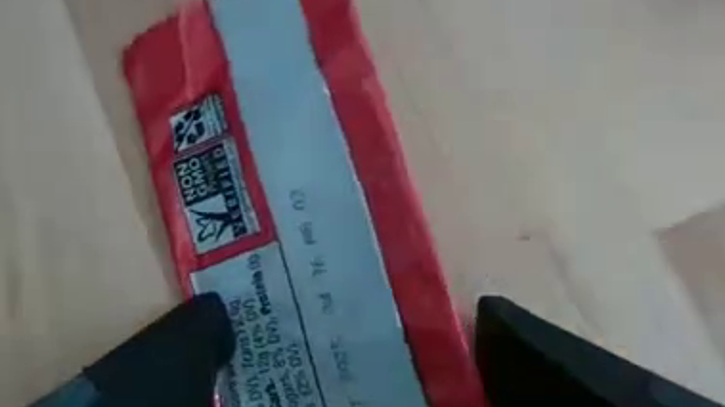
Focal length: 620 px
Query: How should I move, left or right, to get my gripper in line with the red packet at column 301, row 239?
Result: left
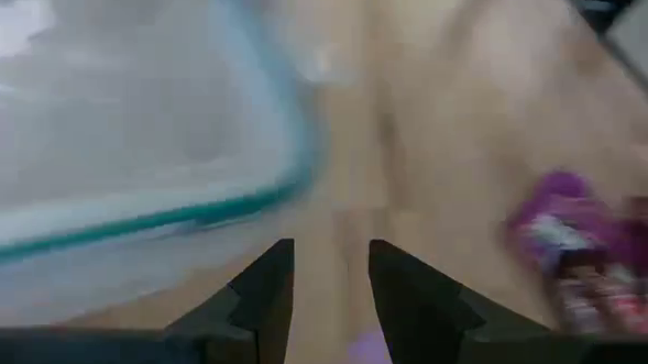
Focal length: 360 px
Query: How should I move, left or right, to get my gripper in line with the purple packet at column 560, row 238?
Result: right
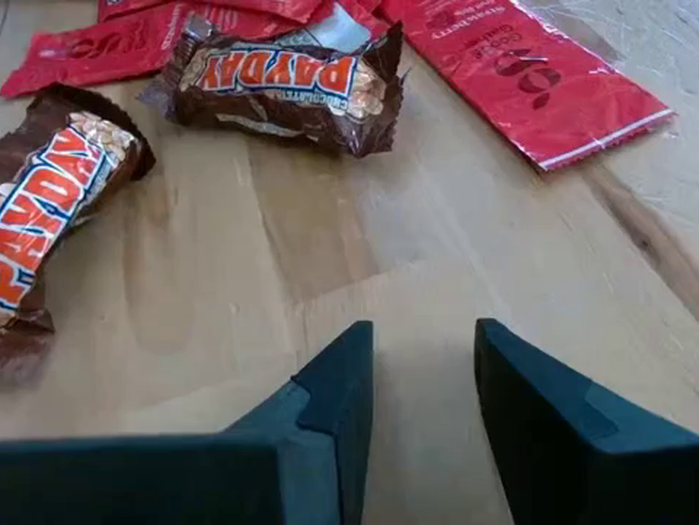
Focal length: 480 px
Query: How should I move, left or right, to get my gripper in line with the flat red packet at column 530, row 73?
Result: right
